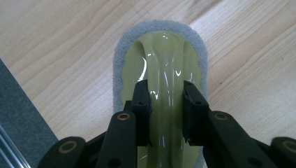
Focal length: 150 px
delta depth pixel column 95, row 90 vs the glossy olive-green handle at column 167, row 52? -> About 6.5 centimetres
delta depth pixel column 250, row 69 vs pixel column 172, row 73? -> About 6.3 centimetres
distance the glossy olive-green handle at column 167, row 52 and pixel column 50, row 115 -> About 14.6 centimetres
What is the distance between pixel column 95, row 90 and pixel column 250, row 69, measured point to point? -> About 16.2 centimetres
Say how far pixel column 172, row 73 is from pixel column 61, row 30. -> About 14.1 centimetres
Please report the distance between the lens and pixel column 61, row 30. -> About 16.4 centimetres
